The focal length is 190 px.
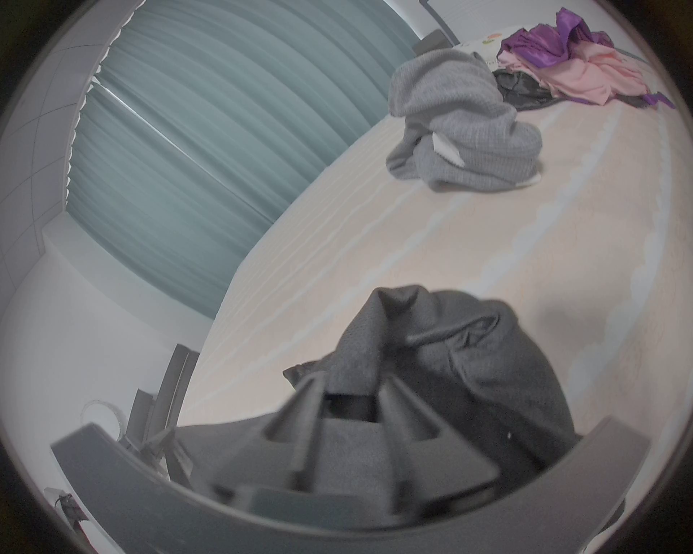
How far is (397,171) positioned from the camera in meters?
0.25

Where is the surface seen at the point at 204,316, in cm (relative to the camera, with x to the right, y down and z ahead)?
(-175.4, 48.4, 196.1)

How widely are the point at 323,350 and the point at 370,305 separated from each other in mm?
86

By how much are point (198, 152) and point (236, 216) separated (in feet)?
1.87

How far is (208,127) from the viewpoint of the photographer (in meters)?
0.85

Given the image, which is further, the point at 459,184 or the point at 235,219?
the point at 235,219

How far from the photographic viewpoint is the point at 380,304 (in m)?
0.11

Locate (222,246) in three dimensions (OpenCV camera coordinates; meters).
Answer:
(-1.080, -0.272, 1.450)

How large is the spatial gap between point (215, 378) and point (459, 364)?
501 mm

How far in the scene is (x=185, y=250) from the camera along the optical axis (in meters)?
1.41

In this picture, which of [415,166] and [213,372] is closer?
[415,166]

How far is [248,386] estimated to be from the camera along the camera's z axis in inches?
8.97

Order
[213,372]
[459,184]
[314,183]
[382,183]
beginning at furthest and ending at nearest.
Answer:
[314,183] → [213,372] → [382,183] → [459,184]

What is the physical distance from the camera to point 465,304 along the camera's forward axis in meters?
0.09

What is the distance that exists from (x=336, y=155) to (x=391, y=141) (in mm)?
904

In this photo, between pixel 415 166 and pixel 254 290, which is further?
pixel 254 290

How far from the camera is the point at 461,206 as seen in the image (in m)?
0.14

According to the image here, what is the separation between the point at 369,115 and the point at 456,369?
141.8cm

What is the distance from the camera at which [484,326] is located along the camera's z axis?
7.7cm

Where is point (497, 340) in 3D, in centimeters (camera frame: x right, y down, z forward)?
(7.0, 2.9, 6.9)

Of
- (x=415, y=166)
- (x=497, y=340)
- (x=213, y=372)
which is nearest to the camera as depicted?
(x=497, y=340)

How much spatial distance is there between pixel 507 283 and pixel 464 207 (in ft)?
0.27

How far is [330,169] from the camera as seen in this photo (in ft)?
2.60
